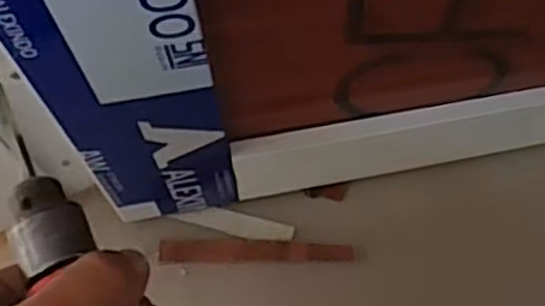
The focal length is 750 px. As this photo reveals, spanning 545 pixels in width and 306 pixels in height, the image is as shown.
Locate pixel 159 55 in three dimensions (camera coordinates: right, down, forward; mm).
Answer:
(-51, -44, 346)

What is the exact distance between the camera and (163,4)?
0.309m

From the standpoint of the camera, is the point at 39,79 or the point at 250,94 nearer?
the point at 39,79

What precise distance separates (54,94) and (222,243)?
0.213 metres

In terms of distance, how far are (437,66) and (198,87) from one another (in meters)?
0.141

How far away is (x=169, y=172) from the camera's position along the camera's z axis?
1.563ft

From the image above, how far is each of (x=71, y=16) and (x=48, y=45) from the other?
0.024 m

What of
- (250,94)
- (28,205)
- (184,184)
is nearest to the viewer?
(28,205)

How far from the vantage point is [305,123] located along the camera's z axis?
1.558 ft

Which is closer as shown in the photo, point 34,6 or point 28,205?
point 34,6

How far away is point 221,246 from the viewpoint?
1.793 feet

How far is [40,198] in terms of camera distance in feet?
1.137

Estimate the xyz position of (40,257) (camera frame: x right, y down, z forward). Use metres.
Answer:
(-0.098, 0.044, 0.334)

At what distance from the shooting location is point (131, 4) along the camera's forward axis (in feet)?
1.002

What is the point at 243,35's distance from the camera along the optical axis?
385mm

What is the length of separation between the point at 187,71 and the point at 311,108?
4.68 inches

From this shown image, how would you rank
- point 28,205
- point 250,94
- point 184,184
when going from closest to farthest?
point 28,205
point 250,94
point 184,184

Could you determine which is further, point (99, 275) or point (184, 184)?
point (184, 184)

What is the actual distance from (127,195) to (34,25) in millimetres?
205

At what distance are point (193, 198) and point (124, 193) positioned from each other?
50mm

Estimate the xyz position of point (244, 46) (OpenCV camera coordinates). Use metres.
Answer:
(-0.014, -0.056, 0.393)

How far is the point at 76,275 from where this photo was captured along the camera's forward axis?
294mm

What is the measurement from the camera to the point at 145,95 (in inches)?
14.83
